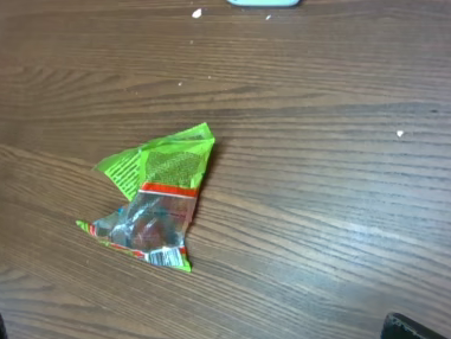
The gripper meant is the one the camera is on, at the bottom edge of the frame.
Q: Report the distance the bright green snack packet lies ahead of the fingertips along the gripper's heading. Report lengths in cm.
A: 29.4 cm
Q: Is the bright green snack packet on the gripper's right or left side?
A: left
